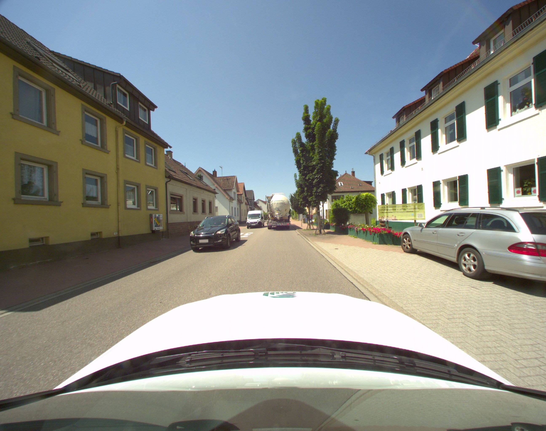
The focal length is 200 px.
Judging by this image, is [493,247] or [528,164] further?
[528,164]

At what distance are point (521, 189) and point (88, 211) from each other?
18084mm

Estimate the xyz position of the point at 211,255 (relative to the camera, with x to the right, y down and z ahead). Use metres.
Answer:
(-2.66, 1.65, 8.30)

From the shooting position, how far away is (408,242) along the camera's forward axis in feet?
23.0

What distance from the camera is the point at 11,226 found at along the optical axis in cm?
631

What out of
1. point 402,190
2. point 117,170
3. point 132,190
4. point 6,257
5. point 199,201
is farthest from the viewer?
point 199,201

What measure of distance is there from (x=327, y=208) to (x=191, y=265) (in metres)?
38.9

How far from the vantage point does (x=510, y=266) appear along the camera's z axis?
3481 mm

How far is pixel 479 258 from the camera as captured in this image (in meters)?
4.04

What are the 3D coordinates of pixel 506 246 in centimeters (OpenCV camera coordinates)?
(399, 55, 356)

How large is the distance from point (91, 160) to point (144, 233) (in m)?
4.87

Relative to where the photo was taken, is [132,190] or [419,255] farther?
[132,190]

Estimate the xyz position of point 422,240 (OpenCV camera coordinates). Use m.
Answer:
(4.35, 0.77, 6.08)

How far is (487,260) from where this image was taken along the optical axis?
387cm

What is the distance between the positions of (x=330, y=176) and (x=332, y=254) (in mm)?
7359

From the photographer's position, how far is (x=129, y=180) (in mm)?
11475

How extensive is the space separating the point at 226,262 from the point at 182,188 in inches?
517

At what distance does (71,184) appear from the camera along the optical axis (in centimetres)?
821

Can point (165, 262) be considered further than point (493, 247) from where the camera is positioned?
Yes

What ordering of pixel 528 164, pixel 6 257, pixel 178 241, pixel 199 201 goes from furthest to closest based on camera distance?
1. pixel 199 201
2. pixel 178 241
3. pixel 528 164
4. pixel 6 257

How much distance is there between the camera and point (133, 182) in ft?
38.5

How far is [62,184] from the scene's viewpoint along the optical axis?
25.9 ft

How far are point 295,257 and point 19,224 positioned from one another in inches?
354
